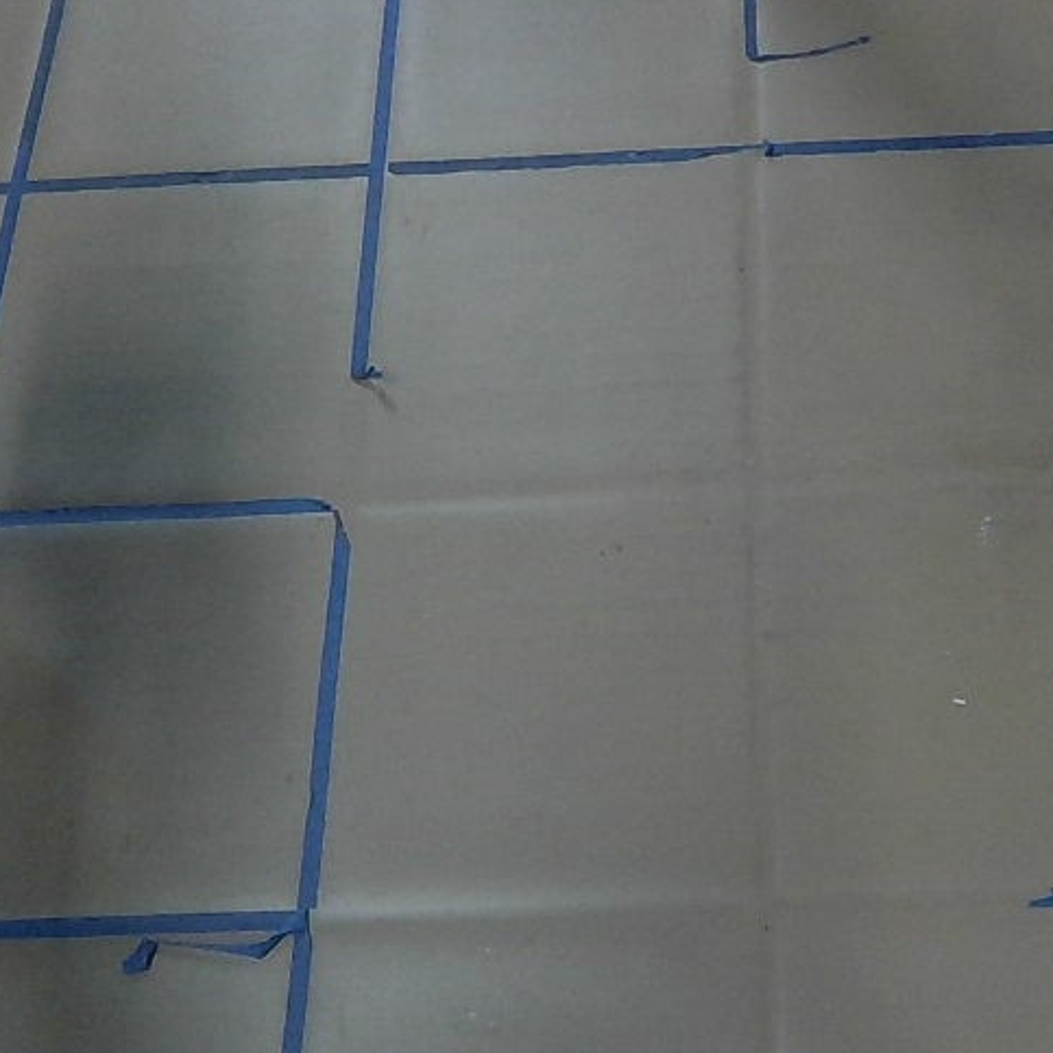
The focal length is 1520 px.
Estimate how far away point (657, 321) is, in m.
0.937
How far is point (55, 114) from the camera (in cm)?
103.4
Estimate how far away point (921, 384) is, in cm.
90.7
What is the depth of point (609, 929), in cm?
78.8
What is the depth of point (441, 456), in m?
0.906
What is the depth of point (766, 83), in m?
1.003
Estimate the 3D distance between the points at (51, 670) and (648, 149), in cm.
48.2
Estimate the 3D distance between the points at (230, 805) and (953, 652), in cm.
40.3
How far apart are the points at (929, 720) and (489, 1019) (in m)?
0.277
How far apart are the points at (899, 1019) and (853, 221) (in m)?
0.477
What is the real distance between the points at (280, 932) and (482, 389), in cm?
33.1
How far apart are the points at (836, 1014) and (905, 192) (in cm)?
50.0
